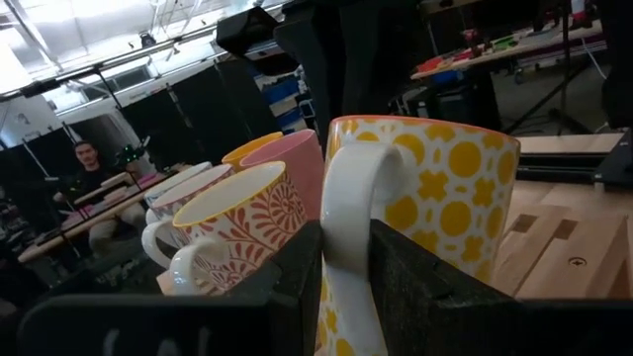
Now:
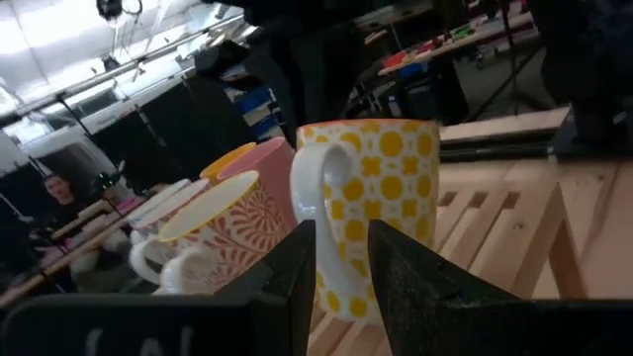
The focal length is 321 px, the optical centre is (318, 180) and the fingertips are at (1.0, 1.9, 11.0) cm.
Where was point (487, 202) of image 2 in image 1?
[535, 227]
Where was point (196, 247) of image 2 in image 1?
[210, 237]
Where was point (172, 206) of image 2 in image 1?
[191, 188]
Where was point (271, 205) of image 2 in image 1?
[296, 201]
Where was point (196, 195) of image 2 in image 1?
[216, 180]
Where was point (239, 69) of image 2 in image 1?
[270, 45]
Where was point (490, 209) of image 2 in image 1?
[539, 236]
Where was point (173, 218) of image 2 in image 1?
[190, 201]
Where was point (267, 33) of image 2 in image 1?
[311, 0]
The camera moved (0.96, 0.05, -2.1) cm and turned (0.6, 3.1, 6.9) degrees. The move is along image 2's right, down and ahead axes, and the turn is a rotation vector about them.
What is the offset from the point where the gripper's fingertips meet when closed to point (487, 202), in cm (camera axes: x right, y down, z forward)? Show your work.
Same point in image 1: (535, 227)
Lens distortion: small
Corrected for the turn = (535, 227) rotated by (-0.6, -3.1, -6.9) degrees = (515, 204)
Disparity in x = 515 − 487 = 28 px
Pixels from centre = 515 − 318 = 197 px
Depth = (focal length × move right − pixels from centre × move ahead) / disparity = (321 × 0.96 − 197 × (-2.1)) / 28 = (308.16 − (-413.7)) / 28 = 721.86 / 28 = 25.8 cm
Right of the camera = (x − centre x) × depth / focal length = (487 − 318) × 25.8 / 321 = 13.6 cm
Down from the camera = (y − centre y) × depth / focal length = (202 − 180) × 25.8 / 321 = 1.8 cm
From the fingertips = (right, down, depth) − fingertips = (13.6, 1.8, 25.8) − (1.0, 1.9, 11.0) = (12.6, -0.1, 14.8) cm
If I closed now, would that point be between the fingertips? no
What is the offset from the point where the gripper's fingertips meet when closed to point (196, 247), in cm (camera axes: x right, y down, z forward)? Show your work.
Same point in image 1: (210, 237)
Lens distortion: small, but the parallax is too slight for a reliable depth
Depth ≈ 20.3 cm
Right of the camera = (x − centre x) × depth / focal length = (196 − 318) × 20.3 / 321 = -7.7 cm
Down from the camera = (y − centre y) × depth / focal length = (247 − 180) × 20.3 / 321 = 4.2 cm
From the fingertips = (right, down, depth) − fingertips = (-7.7, 4.2, 20.3) − (1.0, 1.9, 11.0) = (-8.7, 2.3, 9.3) cm
If I closed now, would that point be between the fingertips? no
